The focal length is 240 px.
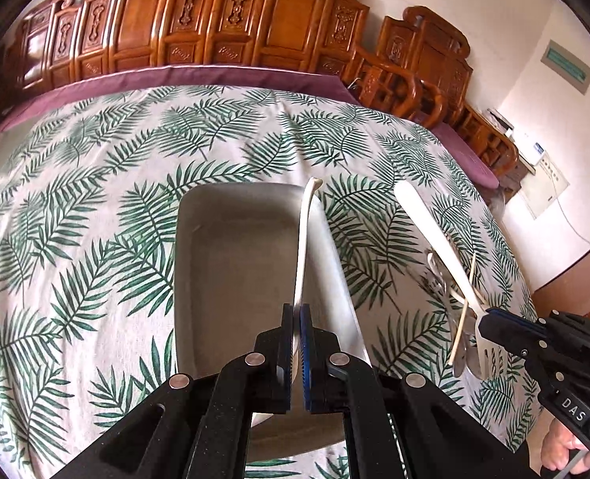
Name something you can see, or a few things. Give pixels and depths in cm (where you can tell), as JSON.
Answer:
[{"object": "white fork", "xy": [436, 239], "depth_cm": 12.4}, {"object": "leaf-print cloth", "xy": [79, 219]}, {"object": "grey tray", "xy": [226, 259], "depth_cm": 21.7}, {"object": "white spoon", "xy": [303, 235]}]

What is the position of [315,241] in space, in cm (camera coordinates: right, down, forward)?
(1.8, 0.2, 21.6)

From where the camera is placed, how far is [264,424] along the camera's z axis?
14.2cm

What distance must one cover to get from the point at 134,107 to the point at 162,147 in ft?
0.591

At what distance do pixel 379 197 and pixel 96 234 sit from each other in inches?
14.24

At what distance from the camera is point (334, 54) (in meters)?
0.896

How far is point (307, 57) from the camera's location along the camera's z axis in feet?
2.936

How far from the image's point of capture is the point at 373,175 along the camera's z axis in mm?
360

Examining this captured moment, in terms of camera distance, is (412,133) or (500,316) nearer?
(500,316)

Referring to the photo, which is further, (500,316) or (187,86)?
(187,86)

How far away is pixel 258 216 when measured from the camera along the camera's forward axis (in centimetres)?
23.8

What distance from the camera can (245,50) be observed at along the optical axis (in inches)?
32.28

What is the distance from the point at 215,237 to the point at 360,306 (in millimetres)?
156

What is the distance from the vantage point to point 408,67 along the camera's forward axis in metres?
0.962

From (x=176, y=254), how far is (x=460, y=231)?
1.379 ft

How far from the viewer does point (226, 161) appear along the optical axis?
294mm

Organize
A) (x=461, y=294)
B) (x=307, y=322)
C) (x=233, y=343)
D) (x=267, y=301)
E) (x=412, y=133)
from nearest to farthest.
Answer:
(x=307, y=322) < (x=233, y=343) < (x=267, y=301) < (x=461, y=294) < (x=412, y=133)

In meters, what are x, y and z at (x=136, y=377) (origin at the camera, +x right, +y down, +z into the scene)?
(-0.124, 0.106, 0.138)
